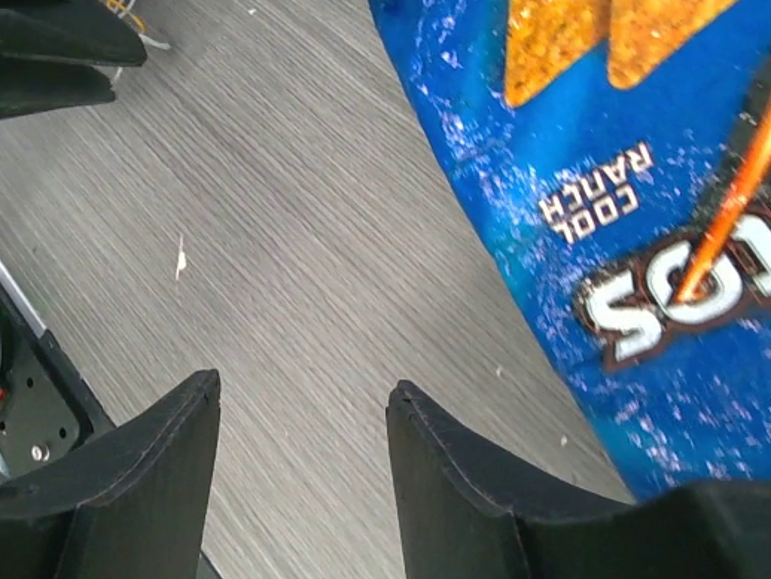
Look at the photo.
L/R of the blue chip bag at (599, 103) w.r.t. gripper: right
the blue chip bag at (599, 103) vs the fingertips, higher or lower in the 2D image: higher
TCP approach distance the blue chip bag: 9 centimetres
